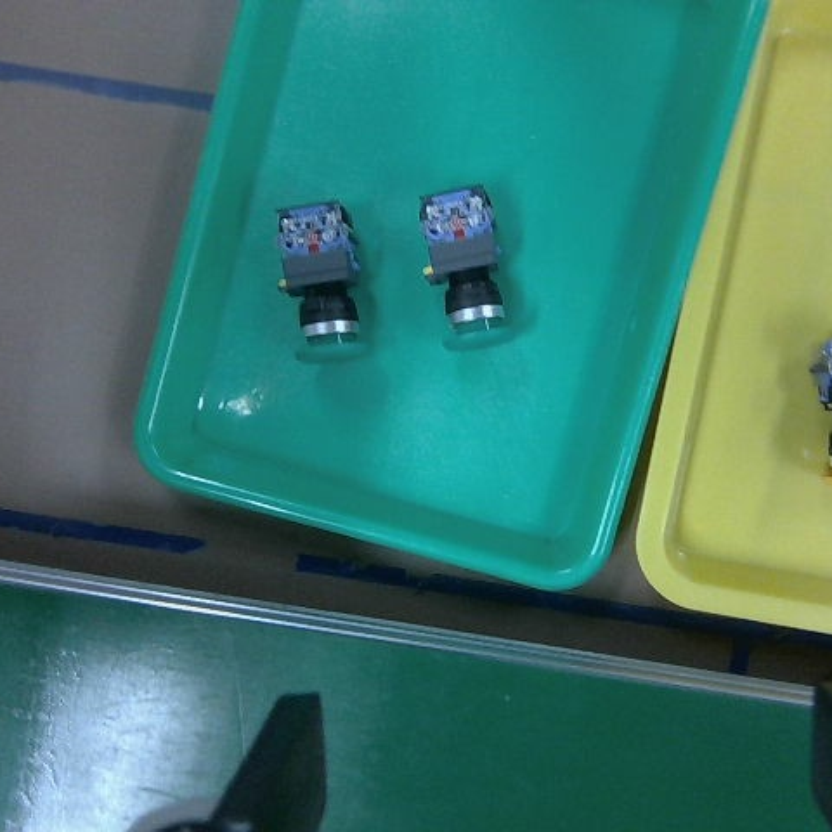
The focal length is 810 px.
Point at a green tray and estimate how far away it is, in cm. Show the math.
Position in the image: (486, 458)
Edge pixels: (200, 170), (678, 301)
Size in pixels = √((678 - 200)² + (301 - 170)²) = 496 px
Actual size ≈ 24.6 cm
Depth = focal length · actual size / size in pixels = 810 · 24.6 / 496 = 40.2 cm
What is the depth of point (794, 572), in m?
0.44
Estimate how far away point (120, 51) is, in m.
0.42
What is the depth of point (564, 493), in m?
0.43
